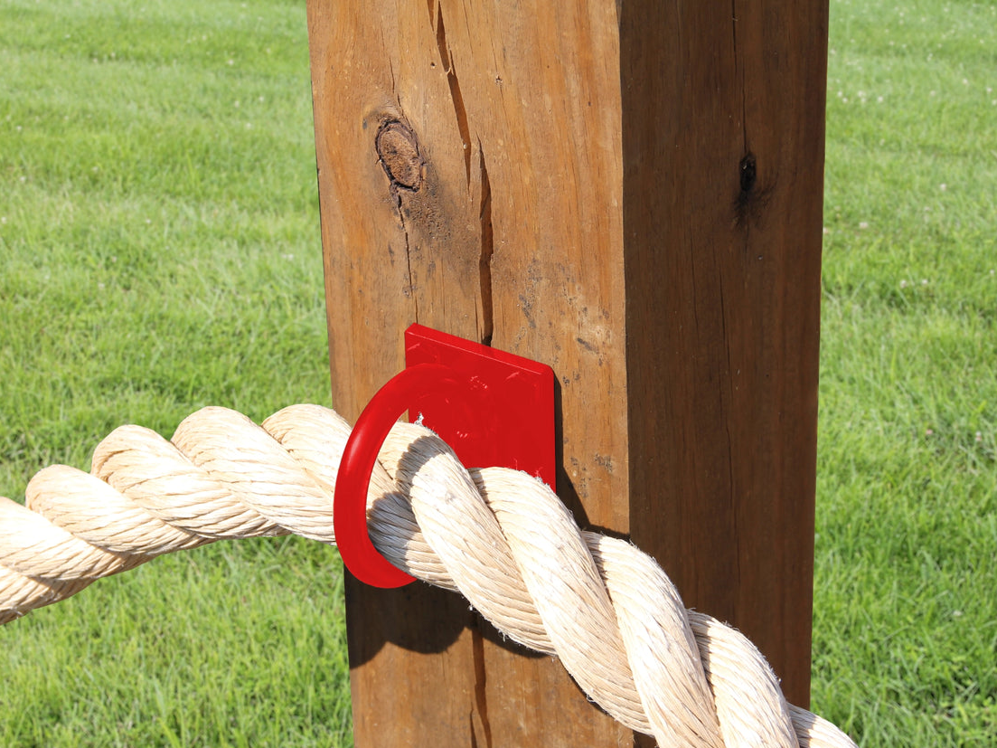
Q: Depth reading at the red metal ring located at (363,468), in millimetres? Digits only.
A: 707
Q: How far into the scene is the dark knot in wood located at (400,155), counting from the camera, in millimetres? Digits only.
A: 757
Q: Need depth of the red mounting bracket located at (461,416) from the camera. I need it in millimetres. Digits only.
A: 771
